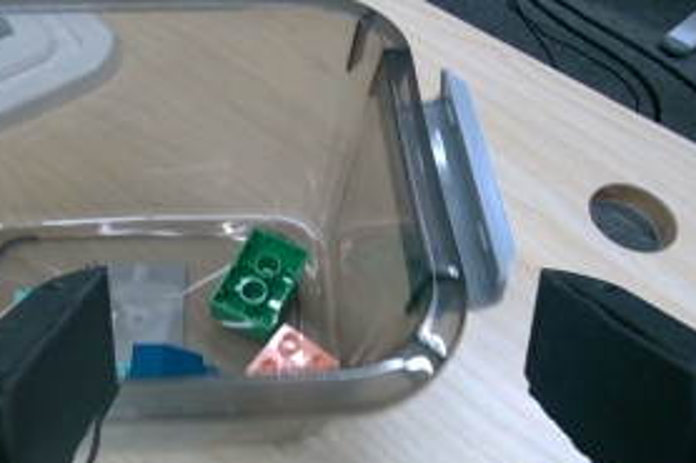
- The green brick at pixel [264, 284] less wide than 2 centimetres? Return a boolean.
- False
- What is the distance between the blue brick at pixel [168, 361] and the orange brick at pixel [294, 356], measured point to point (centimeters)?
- About 5.6 centimetres.
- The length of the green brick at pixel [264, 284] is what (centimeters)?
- About 5.3 centimetres.
